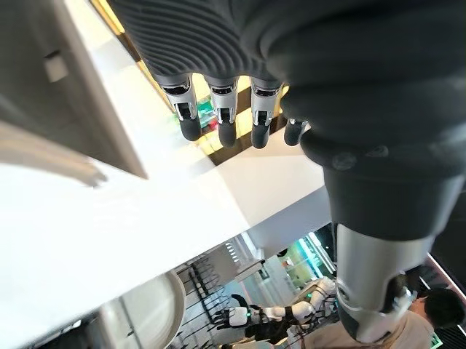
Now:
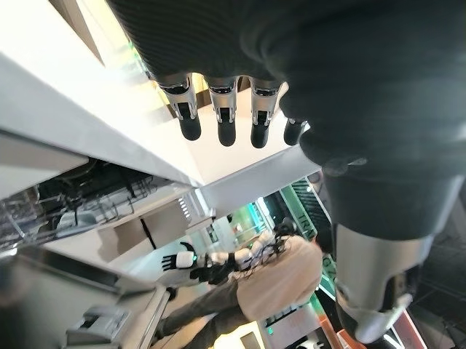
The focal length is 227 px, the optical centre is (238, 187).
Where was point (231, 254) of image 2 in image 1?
[288, 308]
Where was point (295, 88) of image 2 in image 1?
on the gripper
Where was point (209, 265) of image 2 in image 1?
[265, 322]
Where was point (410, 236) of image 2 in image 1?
on the gripper
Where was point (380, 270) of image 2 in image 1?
on the gripper
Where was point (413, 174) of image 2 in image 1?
on the gripper
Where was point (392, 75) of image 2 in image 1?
on the gripper
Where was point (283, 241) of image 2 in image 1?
hidden
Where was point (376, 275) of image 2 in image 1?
on the gripper
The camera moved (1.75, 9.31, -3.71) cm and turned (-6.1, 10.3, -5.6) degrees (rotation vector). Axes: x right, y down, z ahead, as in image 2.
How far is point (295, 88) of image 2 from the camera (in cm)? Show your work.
Match in image 1: it moves with the camera, so can't triangulate
Depth ≈ 6.6 cm
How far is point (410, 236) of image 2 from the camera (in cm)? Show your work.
Match in image 1: it moves with the camera, so can't triangulate
Depth ≈ 8.0 cm
